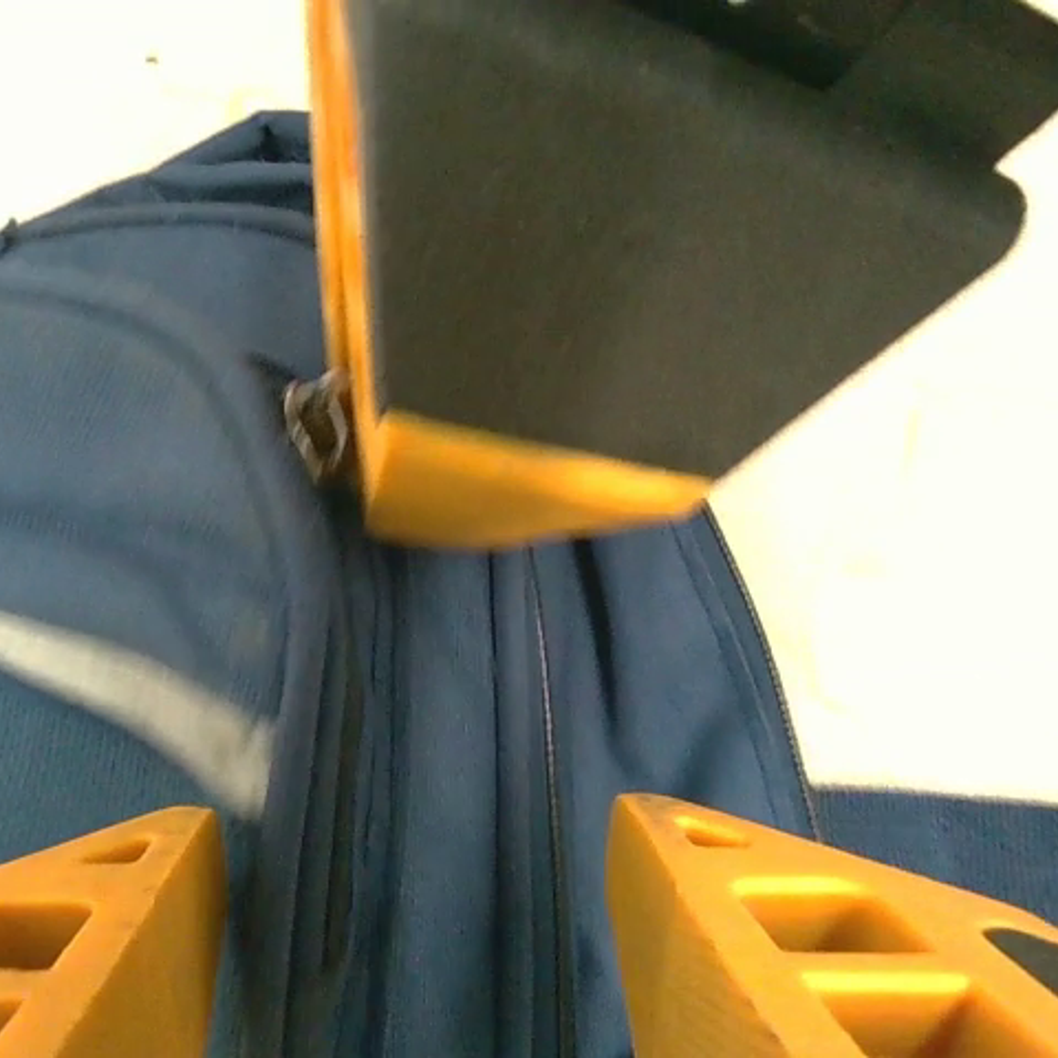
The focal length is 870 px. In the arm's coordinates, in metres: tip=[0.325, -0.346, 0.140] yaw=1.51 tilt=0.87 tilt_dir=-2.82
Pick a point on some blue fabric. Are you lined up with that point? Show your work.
Blue fabric: at (430, 726)
Going straight down, the gripper lands at: (525, 843)
Gap right in the picture ≈ -0.011 m
Gap up in the picture ≈ 0.016 m
Picture right, in the arm's axes = (cos(yaw), sin(yaw)) = (cos(1.51), sin(1.51)) = (0.061, 0.998)
Picture up, in the arm's axes = (-sin(yaw), cos(yaw)) = (-0.998, 0.061)
Move = gap right · picture right + gap up · picture up = -0.011 · (0.061, 0.998) + 0.016 · (-0.998, 0.061) = (-0.017, -0.010) m
Target = tip + move = (0.325, -0.346) + (-0.017, -0.010) = (0.308, -0.356) m
Distance to move = √((-0.017)² + (-0.010)²) = 0.01972 m
Lined up (within 0.02 m)? 0.01972 < 0.02, so yes
